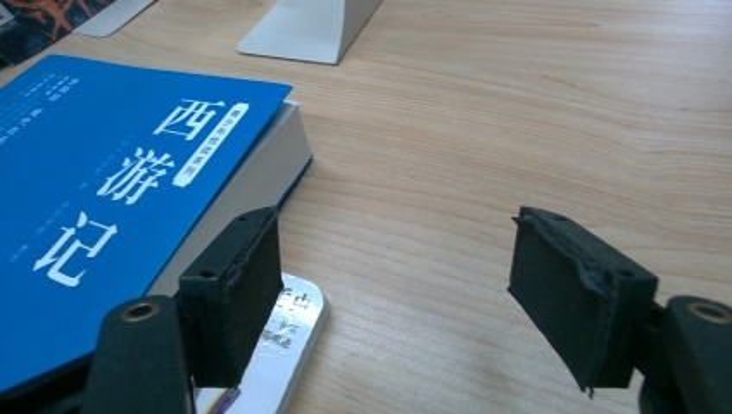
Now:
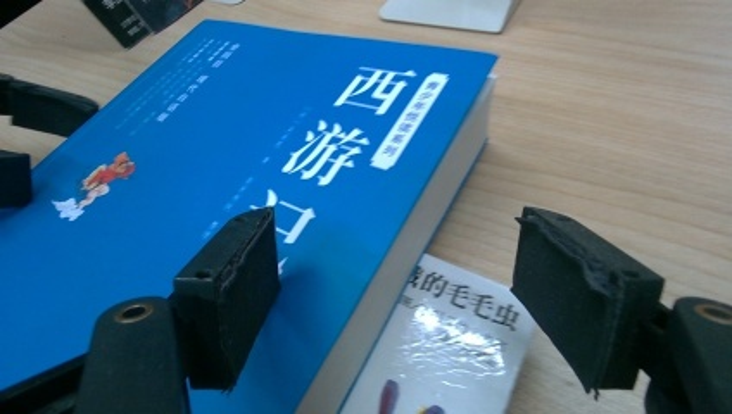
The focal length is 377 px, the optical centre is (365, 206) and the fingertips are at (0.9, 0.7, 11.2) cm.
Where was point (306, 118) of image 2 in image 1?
[127, 146]
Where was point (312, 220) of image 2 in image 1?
[114, 236]
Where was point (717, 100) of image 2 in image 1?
[486, 117]
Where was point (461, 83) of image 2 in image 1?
[259, 111]
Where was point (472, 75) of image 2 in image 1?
[268, 103]
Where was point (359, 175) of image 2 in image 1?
[161, 193]
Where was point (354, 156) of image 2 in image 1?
[160, 177]
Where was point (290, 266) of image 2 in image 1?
[88, 276]
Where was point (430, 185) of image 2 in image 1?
[223, 198]
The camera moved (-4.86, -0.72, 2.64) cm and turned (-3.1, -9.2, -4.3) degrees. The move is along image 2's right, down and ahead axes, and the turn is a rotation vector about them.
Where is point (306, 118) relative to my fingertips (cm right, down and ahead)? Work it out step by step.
Match in image 1: (127, 146)
Lens distortion: small
Without the rotation = (127, 146) rotated by (3.1, 9.2, 4.3) degrees = (208, 116)
Shift in x = 208 − 306 = -98 px
Pixels from centre = 208 − 365 = -157 px
Depth = (focal length × move right − pixels from centre × move ahead) / shift = (377 × (-4.86) − (-157) × 2.64) / (-98) = (-1832.22 − (-414.48)) / (-98) = -1417.74 / (-98) = 14.5 cm
Right of the camera = (x − centre x) × depth / focal length = (306 − 365) × 14.5 / 377 = -2.3 cm
Down from the camera = (y − centre y) × depth / focal length = (118 − 206) × 14.5 / 377 = -3.4 cm
From the fingertips = (right, down, depth) − fingertips = (-2.3, -3.4, 14.5) − (0.9, 0.7, 11.2) = (-3.2, -4.1, 3.3) cm
Would the fingertips close on that exact spot? no
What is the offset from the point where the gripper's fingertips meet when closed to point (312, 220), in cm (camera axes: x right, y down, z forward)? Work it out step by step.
Match in image 1: (114, 236)
Lens distortion: small
Without the rotation = (114, 236) rotated by (3.1, 9.2, 4.3) degrees = (193, 199)
Shift in x = 193 − 312 = -119 px
Pixels from centre = 193 − 365 = -172 px
Depth = (focal length × move right − pixels from centre × move ahead) / shift = (377 × (-4.86) − (-172) × 2.64) / (-119) = (-1832.22 − (-454.08)) / (-119) = -1378.14 / (-119) = 11.6 cm
Right of the camera = (x − centre x) × depth / focal length = (312 − 365) × 11.6 / 377 = -1.6 cm
Down from the camera = (y − centre y) × depth / focal length = (220 − 206) × 11.6 / 377 = 0.4 cm
From the fingertips = (right, down, depth) − fingertips = (-1.6, 0.4, 11.6) − (0.9, 0.7, 11.2) = (-2.5, -0.3, 0.4) cm
Would the fingertips close on that exact spot? maybe
